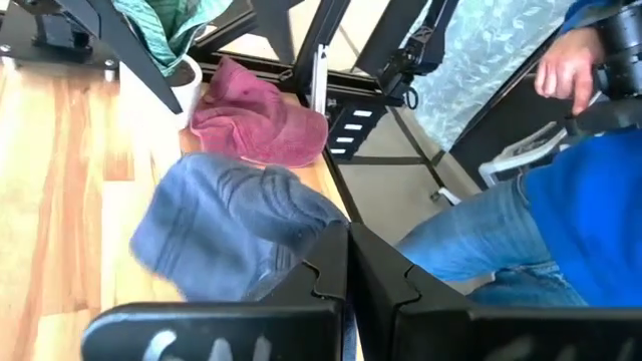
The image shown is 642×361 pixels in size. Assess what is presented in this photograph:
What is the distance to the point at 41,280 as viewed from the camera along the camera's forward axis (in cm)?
29.1

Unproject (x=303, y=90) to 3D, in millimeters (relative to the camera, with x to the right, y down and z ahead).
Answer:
(-38, -175, 614)

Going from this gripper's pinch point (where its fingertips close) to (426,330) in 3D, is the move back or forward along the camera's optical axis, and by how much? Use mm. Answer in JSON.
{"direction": "back", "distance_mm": 61}

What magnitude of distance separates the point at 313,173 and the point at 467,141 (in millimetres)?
1965

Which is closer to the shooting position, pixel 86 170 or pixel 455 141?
pixel 86 170

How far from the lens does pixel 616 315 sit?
3.6 centimetres

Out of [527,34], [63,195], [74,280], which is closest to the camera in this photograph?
[74,280]

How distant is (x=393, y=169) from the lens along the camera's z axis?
2064mm

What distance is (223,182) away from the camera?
14.3cm

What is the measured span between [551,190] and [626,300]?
220 millimetres

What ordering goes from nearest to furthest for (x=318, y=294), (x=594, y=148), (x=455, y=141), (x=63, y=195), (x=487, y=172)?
(x=318, y=294), (x=63, y=195), (x=594, y=148), (x=487, y=172), (x=455, y=141)

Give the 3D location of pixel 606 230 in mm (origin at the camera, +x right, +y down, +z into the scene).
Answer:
(492, 82, 559)

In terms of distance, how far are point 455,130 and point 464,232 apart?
5.392 feet

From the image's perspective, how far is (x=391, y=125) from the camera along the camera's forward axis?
2.40m

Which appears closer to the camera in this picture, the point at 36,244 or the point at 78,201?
the point at 36,244

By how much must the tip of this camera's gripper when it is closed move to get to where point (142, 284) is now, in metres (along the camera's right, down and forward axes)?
(-0.191, 0.082, 0.214)

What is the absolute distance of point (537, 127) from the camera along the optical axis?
1.78 metres

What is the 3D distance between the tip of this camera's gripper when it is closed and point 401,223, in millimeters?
1738

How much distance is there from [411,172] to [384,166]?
8.24 inches

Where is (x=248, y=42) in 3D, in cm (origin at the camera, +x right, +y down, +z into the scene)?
(-15.1, -28.3, 64.9)

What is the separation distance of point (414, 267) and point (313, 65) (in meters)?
0.55

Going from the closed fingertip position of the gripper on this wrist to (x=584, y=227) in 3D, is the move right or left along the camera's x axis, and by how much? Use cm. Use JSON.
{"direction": "right", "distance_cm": 46.8}

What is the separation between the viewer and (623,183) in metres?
0.54

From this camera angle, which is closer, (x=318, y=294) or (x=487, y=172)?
(x=318, y=294)

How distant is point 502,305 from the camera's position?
0.79 m

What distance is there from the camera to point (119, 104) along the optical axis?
443 millimetres

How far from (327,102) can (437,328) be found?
2.171 ft
